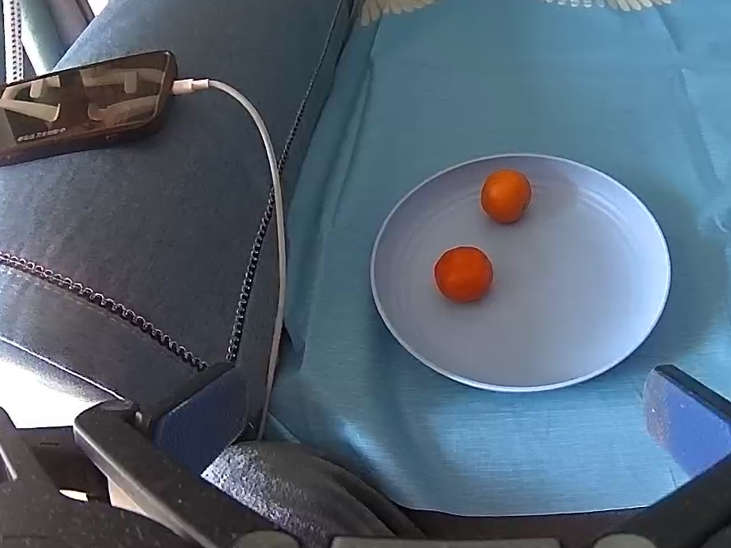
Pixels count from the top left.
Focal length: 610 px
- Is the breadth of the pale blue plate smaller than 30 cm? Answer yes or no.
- yes
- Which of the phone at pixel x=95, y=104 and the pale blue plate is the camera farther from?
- the pale blue plate
